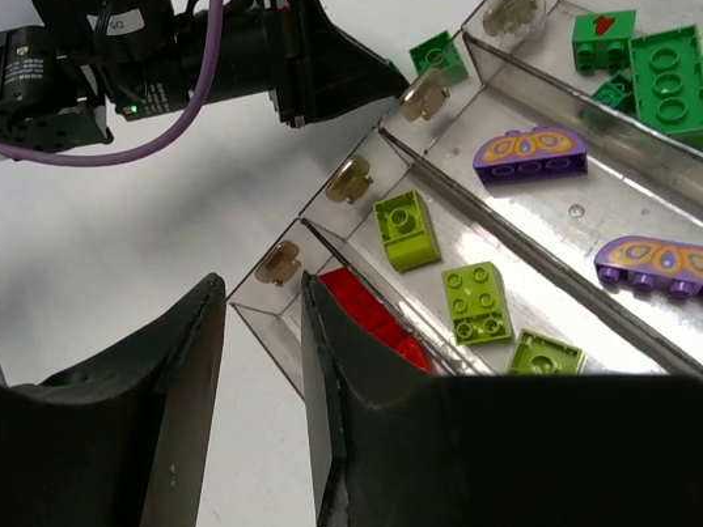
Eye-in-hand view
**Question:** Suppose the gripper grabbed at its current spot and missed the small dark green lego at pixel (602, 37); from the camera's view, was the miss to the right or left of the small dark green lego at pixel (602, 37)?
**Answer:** left

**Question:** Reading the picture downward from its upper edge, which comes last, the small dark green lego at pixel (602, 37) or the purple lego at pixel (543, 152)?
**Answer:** the purple lego

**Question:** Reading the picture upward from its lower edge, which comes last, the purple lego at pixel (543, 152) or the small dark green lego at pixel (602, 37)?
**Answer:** the small dark green lego

